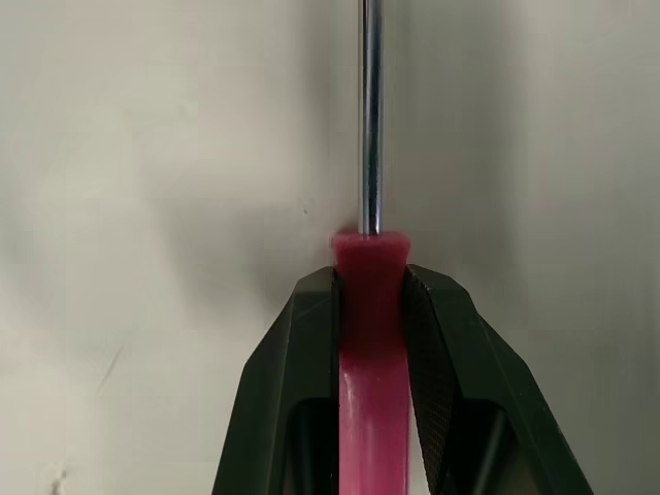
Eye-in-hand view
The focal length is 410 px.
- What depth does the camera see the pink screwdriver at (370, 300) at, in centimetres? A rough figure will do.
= 9
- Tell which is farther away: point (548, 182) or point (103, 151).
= point (548, 182)
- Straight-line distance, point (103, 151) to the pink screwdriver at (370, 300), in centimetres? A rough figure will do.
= 7
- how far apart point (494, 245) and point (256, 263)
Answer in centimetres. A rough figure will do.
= 6
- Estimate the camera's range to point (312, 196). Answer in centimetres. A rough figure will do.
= 9
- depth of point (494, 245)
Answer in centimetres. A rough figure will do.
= 11
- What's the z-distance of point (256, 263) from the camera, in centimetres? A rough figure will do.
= 10
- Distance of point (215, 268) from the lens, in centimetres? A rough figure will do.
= 9
